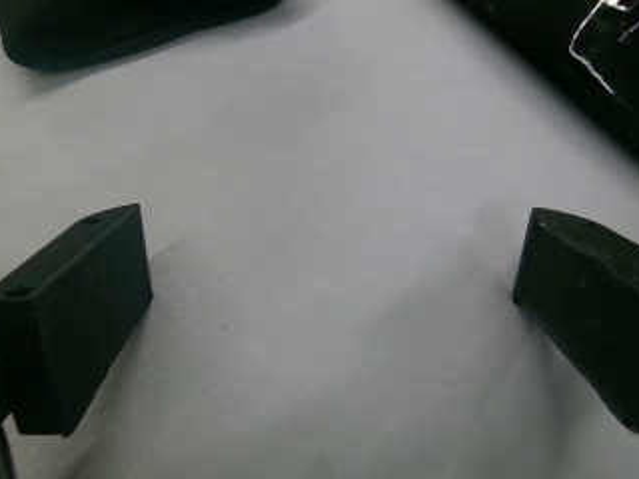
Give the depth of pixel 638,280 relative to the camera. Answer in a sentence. Pixel 638,280 sits 6.5 centimeters from the camera.
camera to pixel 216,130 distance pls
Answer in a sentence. The distance from the camera to pixel 216,130 is 11.9 centimeters.
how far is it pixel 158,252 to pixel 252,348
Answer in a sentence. A string stretched from pixel 158,252 to pixel 252,348 would measure 3.3 centimeters.
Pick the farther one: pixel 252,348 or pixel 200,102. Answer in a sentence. Comparing how far pixel 252,348 and pixel 200,102 are from the camera, the farther is pixel 200,102.
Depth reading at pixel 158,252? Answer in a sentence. The distance between the camera and pixel 158,252 comes out to 10.3 centimeters.
